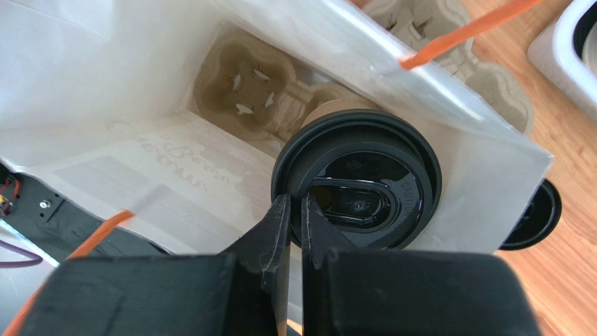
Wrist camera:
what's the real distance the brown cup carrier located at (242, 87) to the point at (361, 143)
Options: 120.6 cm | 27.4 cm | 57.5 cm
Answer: 27.4 cm
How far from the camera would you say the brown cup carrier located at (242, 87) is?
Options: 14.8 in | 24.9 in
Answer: 14.8 in
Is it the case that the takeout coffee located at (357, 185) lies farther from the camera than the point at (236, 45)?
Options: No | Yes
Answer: No
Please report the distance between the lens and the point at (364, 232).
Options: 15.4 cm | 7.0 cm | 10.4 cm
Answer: 15.4 cm
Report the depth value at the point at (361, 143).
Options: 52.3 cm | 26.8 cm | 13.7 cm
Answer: 13.7 cm
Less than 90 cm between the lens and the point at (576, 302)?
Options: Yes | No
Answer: Yes
